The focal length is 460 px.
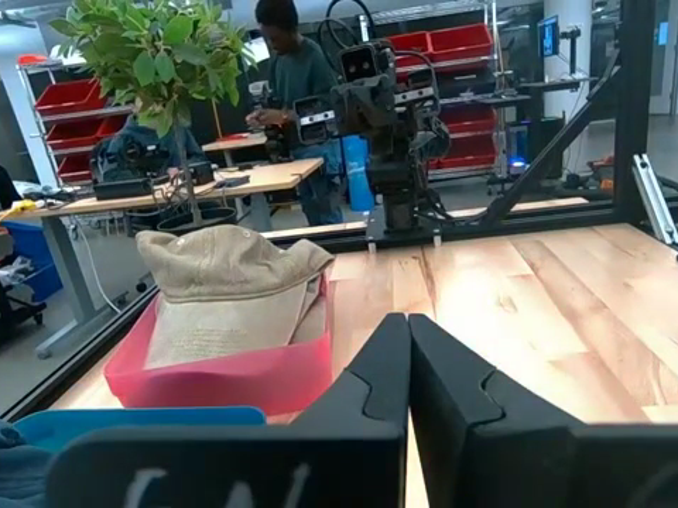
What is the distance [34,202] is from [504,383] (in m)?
2.944

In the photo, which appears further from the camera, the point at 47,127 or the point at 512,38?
the point at 47,127

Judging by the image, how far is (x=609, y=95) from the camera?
67.3 centimetres

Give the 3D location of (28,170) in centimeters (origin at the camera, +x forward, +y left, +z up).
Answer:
(515.8, 336.5, 91.4)

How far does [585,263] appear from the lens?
0.603 metres

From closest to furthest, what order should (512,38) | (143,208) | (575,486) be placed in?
(575,486) < (143,208) < (512,38)

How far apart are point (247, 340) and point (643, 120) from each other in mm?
659

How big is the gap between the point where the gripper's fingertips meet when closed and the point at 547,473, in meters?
0.069

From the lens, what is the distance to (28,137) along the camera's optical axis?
5.142 m

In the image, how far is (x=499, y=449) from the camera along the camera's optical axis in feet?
0.169

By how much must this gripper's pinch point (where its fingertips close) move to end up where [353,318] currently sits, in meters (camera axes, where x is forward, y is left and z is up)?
(0.440, -0.002, -0.057)

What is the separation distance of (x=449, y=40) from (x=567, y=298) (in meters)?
5.041

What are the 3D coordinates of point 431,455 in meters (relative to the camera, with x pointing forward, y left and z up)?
(0.079, -0.016, -0.035)

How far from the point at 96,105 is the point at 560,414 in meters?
6.011

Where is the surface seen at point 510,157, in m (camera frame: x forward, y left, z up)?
(4.731, -1.818, 1.023)

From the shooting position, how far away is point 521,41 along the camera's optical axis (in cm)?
445.4

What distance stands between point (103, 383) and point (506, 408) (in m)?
0.535

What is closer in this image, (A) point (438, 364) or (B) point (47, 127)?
(A) point (438, 364)

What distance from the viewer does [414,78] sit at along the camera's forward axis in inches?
22.60

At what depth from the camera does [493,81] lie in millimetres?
4729

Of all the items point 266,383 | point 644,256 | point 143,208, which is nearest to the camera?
point 266,383

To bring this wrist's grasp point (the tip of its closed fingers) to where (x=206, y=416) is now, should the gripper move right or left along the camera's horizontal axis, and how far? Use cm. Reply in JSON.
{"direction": "left", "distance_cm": 11.0}

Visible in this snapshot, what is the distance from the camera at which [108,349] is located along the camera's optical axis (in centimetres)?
58.3

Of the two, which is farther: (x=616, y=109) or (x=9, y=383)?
(x=9, y=383)

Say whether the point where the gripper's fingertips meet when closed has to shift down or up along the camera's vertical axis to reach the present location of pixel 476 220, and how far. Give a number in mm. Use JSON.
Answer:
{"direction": "up", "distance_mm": 77}

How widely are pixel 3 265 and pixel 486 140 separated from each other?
4385 mm

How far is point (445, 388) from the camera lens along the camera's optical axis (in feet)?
0.228
